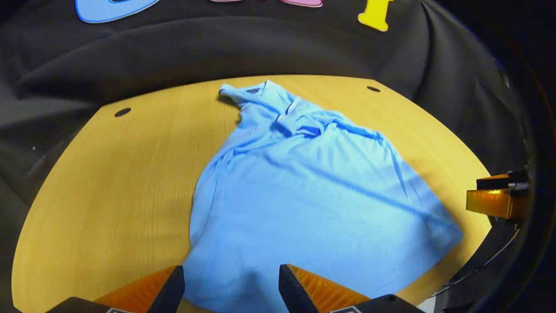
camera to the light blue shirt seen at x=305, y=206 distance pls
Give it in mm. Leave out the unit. 223
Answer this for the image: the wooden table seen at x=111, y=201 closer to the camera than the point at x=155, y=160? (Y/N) Y
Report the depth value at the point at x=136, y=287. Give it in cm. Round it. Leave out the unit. 7
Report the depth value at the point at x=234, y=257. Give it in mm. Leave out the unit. 165
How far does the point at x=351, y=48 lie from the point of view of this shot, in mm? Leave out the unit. 592
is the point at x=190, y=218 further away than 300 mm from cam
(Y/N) N
